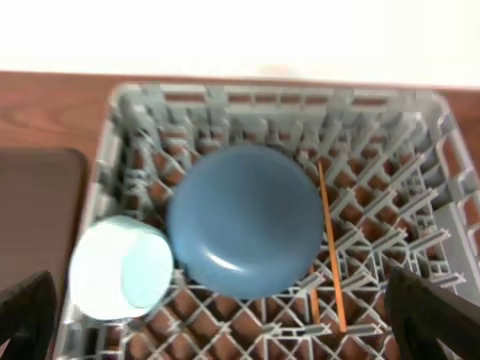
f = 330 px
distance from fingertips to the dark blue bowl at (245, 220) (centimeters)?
The dark blue bowl is 28.0 cm away.
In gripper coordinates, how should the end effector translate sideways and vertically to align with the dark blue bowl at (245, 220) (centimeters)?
It's 2.6 cm right and 12.7 cm down in the gripper's frame.
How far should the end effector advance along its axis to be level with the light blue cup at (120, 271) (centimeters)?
19.1 cm in the pointing direction.
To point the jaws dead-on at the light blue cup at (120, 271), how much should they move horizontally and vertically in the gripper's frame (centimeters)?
Aligning the claw with the light blue cup at (120, 271) in the end effector's frame takes 10.5 cm left and 15.5 cm down.
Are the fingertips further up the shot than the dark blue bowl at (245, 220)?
No.
